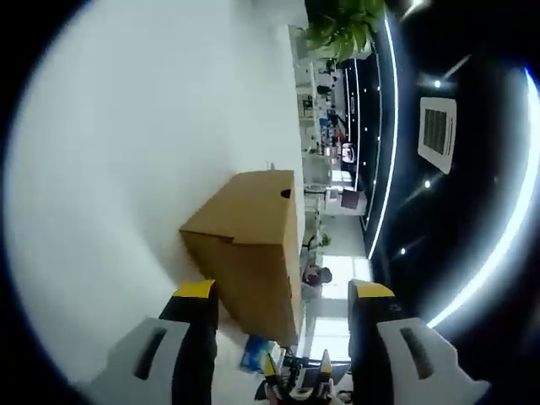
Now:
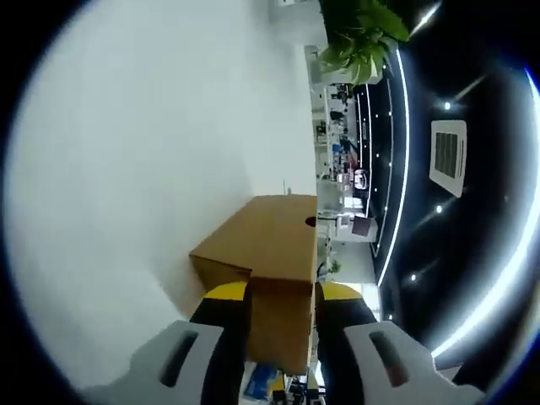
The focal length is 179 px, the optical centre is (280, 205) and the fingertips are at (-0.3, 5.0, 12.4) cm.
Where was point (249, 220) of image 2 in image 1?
[231, 195]
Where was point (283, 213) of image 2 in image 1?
[262, 187]
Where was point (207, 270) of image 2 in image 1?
[193, 242]
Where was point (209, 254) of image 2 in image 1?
[197, 228]
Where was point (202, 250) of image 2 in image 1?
[191, 225]
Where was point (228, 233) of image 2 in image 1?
[211, 207]
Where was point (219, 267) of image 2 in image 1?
[203, 237]
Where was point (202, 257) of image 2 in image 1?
[190, 231]
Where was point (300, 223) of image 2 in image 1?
[276, 195]
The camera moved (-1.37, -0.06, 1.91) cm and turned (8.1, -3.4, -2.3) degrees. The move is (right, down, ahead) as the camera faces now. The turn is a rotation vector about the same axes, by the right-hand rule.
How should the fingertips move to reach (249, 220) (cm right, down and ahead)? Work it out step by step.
Match in image 1: (231, 195)
Lens distortion: small
Without the rotation = (231, 195) rotated by (-8.1, 3.4, 2.3) degrees = (242, 219)
Shift in x = 242 − 249 = -7 px, too small to triangulate
Depth ≈ 19.6 cm
Right of the camera = (x − centre x) × depth / focal length = (249 − 280) × 19.6 / 179 = -3.4 cm
Down from the camera = (y − centre y) × depth / focal length = (220 − 205) × 19.6 / 179 = 1.6 cm
From the fingertips = (right, down, depth) − fingertips = (-3.4, 1.6, 19.6) − (-0.3, 5.0, 12.4) = (-3.1, -3.4, 7.2) cm
Between the fingers? no
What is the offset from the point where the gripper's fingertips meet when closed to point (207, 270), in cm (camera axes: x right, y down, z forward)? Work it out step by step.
Match in image 1: (193, 242)
Lens distortion: too large to triangulate
Depth ≈ 14.2 cm
Right of the camera ≈ -6.5 cm
Down from the camera ≈ 5.8 cm
From the fingertips = (right, down, depth) − fingertips = (-6.5, 5.8, 14.2) − (-0.3, 5.0, 12.4) = (-6.2, 0.8, 1.8) cm
Between the fingers? no
